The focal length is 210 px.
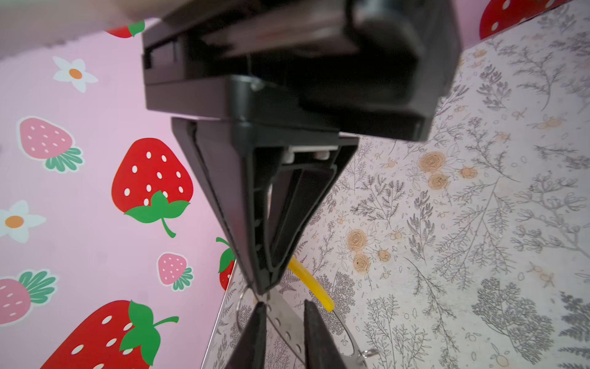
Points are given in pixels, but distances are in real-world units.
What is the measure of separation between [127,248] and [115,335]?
0.155 metres

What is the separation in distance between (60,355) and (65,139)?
361mm

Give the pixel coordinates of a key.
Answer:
(284, 329)

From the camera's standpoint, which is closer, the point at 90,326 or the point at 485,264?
the point at 485,264

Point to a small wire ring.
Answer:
[238,307]

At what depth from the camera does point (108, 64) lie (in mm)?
454

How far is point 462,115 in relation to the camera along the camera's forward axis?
363mm

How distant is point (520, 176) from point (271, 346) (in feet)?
1.524

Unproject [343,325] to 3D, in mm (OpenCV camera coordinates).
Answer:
(89, 190, 318)

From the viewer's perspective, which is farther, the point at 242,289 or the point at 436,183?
the point at 242,289

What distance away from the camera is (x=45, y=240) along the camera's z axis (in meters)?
0.356

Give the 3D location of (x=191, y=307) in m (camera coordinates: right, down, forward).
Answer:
(-0.233, 0.263, 0.510)

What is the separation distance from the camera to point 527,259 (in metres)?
0.237

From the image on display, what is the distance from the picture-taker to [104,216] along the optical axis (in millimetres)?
417

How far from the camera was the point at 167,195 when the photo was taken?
1.666 feet

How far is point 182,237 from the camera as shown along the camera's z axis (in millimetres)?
518

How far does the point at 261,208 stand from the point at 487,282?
1.063ft

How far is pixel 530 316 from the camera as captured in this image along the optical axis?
21.7cm
